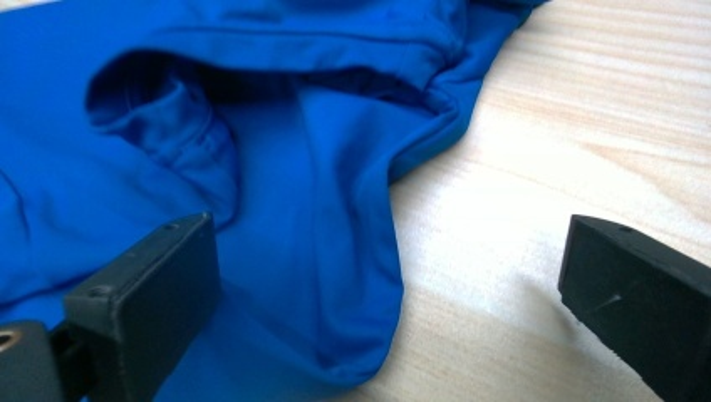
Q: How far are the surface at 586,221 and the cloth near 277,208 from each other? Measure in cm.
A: Looks like 7.4 cm.
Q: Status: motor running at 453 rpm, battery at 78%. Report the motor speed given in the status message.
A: The motor speed is 453 rpm.
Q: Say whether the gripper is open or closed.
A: The gripper is open.
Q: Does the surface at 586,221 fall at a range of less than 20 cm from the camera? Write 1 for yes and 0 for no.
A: 1
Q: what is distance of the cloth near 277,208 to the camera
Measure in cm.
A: It's about 9.9 cm away.
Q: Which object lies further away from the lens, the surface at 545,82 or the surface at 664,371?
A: The surface at 545,82 is further away.
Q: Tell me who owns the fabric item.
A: Can't tell from the photo.
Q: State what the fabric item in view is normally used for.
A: It looks like a garment, which is normally worn as clothing.
